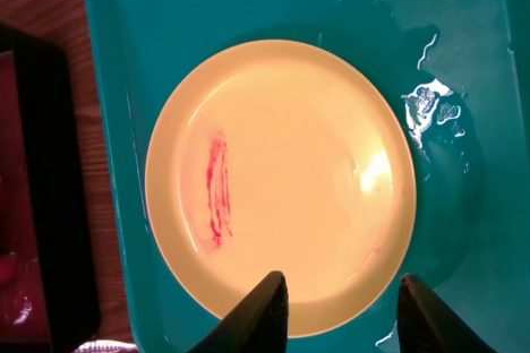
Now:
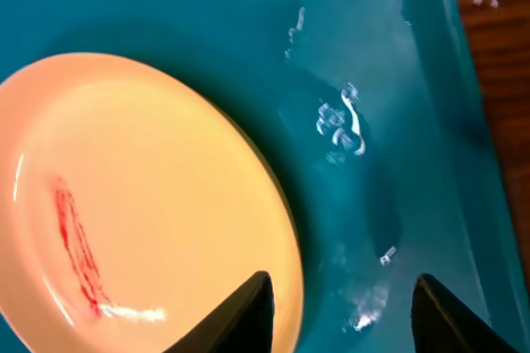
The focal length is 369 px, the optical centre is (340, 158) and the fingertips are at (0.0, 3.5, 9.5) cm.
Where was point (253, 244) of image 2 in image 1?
[356, 212]
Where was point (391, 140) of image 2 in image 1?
[488, 132]
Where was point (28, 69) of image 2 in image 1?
[236, 47]
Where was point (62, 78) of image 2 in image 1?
[254, 56]
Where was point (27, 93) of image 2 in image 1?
[226, 63]
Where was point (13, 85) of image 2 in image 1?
[220, 57]
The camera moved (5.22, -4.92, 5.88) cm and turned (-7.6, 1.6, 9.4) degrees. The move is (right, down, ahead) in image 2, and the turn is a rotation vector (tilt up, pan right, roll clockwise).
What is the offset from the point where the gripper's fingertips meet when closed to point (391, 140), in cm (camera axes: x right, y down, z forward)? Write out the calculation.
Match in image 1: (488, 132)
Lens distortion: small
With the camera's turn undone = (488, 132) rotated by (7.6, -1.6, -9.4) degrees = (469, 59)
Disparity in y = 59 - 140 = -81 px
Pixels from centre = 59 - 158 = -99 px
Depth = (focal length · move down - pixels from centre · move ahead) / disparity = (369 · (-4.92) - (-99) · 5.88) / (-81) = (-1815.48 - (-582.12)) / (-81) = -1233.36 / (-81) = 15.2 cm
Right of the camera = (x - centre x) · depth / focal length = (391 - 340) · 15.2 / 369 = 2.1 cm
Down from the camera = (y - centre y) · depth / focal length = (140 - 158) · 15.2 / 369 = -0.7 cm
Offset = (right, down, depth) - fingertips = (2.1, -0.7, 15.2) - (0.0, 3.5, 9.5) = (2.1, -4.2, 5.7) cm
Between the fingers? no
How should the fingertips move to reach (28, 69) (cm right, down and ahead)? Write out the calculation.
Match in image 1: (236, 47)
Lens distortion: small
With the camera's turn undone = (236, 47) rotated by (7.6, -1.6, -9.4) degrees = (198, 11)
Disparity in x = 198 - 28 = 170 px
Pixels from centre = 198 - 340 = -142 px
Depth = (focal length · move right - pixels from centre · move ahead) / disparity = (369 · 5.22 - (-142) · 5.88) / 170 = (1926.18 - (-834.96)) / 170 = 2761.14 / 170 = 16.2 cm
Right of the camera ≈ -13.9 cm
Down from the camera ≈ -3.9 cm
Offset = (right, down, depth) - fingertips = (-13.9, -3.9, 16.2) - (0.0, 3.5, 9.5) = (-13.9, -7.4, 6.7) cm
Between the fingers? no
